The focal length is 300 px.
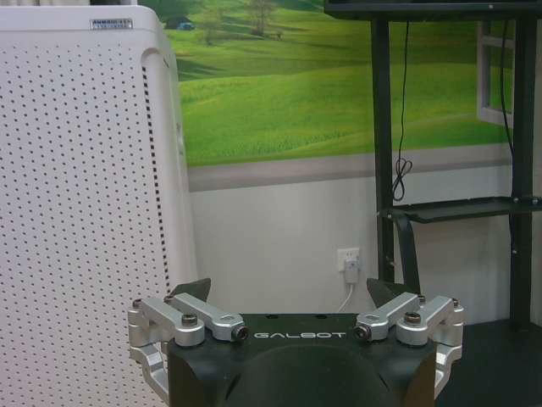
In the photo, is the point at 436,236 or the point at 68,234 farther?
the point at 436,236

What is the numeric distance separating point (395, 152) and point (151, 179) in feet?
2.537

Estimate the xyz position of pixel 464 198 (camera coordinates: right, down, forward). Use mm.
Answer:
(656, -22, 959)

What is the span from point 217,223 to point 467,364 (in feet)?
2.727

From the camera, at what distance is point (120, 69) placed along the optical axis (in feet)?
1.449

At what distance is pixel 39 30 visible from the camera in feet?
1.402

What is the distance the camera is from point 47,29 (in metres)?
0.428

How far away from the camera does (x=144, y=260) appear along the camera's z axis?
479mm

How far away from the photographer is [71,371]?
48.6 cm

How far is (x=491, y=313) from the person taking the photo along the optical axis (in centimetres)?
104.1

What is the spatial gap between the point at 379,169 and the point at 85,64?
2.402ft

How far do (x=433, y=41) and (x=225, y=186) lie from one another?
0.786 metres

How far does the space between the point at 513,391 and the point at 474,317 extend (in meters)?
0.319

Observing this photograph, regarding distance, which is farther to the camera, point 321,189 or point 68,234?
point 321,189

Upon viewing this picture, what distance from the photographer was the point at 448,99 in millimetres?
938

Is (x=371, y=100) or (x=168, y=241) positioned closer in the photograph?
(x=168, y=241)

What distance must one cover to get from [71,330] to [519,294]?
123.8 centimetres

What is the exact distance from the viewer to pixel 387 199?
845mm

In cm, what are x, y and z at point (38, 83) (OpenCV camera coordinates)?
(-33.0, -17.9, 42.8)

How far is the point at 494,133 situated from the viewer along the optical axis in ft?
3.167

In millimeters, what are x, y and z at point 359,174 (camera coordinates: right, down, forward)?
(304, -99, 938)
